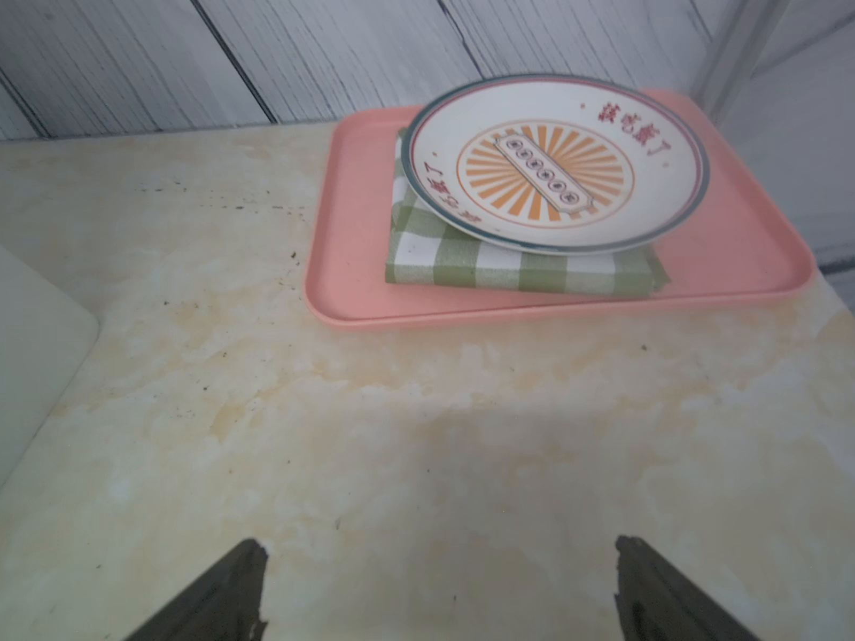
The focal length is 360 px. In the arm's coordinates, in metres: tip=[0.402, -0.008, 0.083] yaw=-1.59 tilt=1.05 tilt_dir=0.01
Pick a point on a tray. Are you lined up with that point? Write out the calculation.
Tray: at (348, 233)
Going straight down, the gripper lands at: (454, 560)
Offset right in the image ≈ -0.074 m
Offset up in the image ≈ 0.183 m
Image right, in the arm's axes = (cos(yaw), sin(yaw)) = (cos(-1.59), sin(-1.59)) = (-0.019, -1.000)
Image up, in the arm's axes = (-sin(yaw), cos(yaw)) = (1.000, -0.019)
Move = offset right · image right + offset up · image up = -0.074 · (-0.019, -1.000) + 0.183 · (1.000, -0.019) = (0.184, 0.071) m
Target = tip + move = (0.402, -0.008) + (0.184, 0.071) = (0.586, 0.063) m
Length of the move = √(0.184² + 0.071²) = 0.197 m
Lined up (within 0.02 m)? 0.197 ≥ 0.02, so no
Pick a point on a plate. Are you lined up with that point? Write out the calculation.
Plate: at (548, 166)
Going straight down, the gripper lands at: (454, 560)
Offset right in the image ≈ 0.065 m
Offset up in the image ≈ 0.213 m
Image right, in the arm's axes = (cos(yaw), sin(yaw)) = (cos(-1.59), sin(-1.59)) = (-0.019, -1.000)
Image up, in the arm's axes = (-sin(yaw), cos(yaw)) = (1.000, -0.019)
Move = offset right · image right + offset up · image up = 0.065 · (-0.019, -1.000) + 0.213 · (1.000, -0.019) = (0.212, -0.069) m
Target = tip + move = (0.402, -0.008) + (0.212, -0.069) = (0.614, -0.077) m
Length of the move = √(0.212² + (-0.069)²) = 0.223 m
Lined up (within 0.02 m)? 0.223 ≥ 0.02, so no
